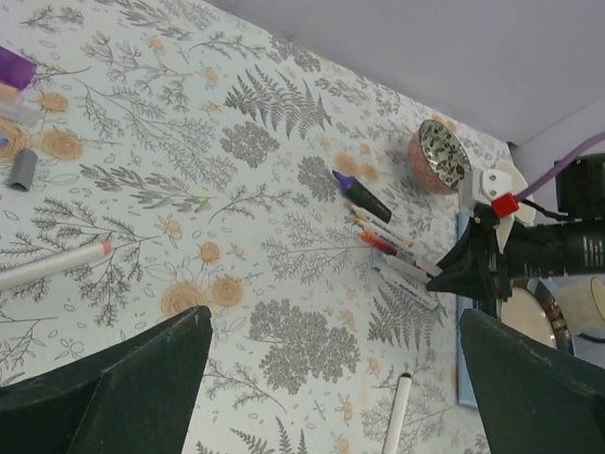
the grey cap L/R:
left
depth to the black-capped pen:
45.1 cm
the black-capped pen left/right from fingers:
right by 5.9 cm
